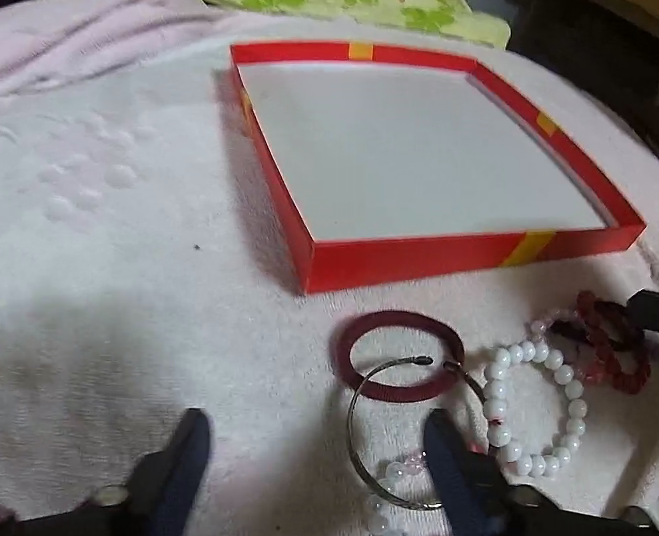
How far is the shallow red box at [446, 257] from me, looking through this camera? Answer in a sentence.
The shallow red box at [446, 257] sits about 19.1 centimeters away.
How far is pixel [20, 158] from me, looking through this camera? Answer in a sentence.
Pixel [20, 158] sits about 23.2 centimeters away.
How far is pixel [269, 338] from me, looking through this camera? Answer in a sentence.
Pixel [269, 338] sits about 16.9 centimeters away.
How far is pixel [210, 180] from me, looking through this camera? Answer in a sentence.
Pixel [210, 180] sits about 23.7 centimeters away.
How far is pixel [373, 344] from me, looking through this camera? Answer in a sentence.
Pixel [373, 344] sits about 17.4 centimeters away.
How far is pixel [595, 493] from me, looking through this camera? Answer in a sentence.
Pixel [595, 493] sits about 13.8 centimeters away.
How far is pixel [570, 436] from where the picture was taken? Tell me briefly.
15.4 centimeters or so.
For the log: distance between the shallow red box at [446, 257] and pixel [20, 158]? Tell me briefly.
About 29.6 centimeters apart.
